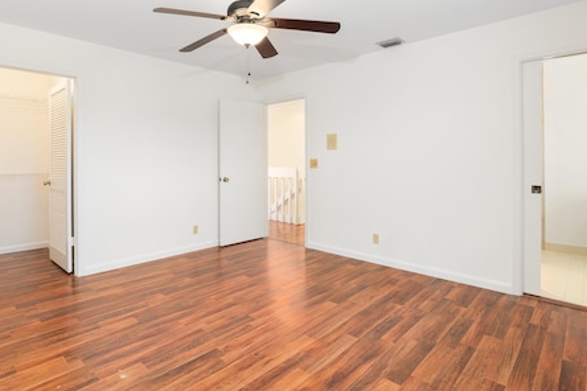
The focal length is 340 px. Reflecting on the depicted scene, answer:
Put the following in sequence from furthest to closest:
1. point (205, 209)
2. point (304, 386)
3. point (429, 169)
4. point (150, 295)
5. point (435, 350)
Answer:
point (205, 209)
point (429, 169)
point (150, 295)
point (435, 350)
point (304, 386)

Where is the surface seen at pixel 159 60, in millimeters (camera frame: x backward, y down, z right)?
(-3876, -1665, -1650)

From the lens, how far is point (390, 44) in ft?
11.9

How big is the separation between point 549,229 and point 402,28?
11.1ft

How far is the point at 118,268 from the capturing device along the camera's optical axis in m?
3.71

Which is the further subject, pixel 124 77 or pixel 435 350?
pixel 124 77

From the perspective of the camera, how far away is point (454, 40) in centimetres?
338

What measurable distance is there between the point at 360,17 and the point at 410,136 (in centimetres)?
142

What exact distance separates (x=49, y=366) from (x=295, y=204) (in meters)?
4.73

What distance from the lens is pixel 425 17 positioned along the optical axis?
2.97 m

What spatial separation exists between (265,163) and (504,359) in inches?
146

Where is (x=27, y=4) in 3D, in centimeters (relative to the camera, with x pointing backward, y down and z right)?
(-238, -152, -212)

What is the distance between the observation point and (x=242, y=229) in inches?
197

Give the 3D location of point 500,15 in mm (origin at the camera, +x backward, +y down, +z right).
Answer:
(-2981, -1575, 1767)

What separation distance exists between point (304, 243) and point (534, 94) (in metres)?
3.08

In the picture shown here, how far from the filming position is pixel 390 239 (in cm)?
403

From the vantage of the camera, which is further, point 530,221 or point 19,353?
point 530,221

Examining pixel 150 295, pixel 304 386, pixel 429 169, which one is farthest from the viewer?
pixel 429 169

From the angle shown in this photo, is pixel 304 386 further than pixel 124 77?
No

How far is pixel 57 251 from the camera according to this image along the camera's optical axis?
3.76m

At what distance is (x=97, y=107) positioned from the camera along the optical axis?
340 cm

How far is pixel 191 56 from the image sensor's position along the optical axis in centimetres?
380

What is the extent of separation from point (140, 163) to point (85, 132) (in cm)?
70
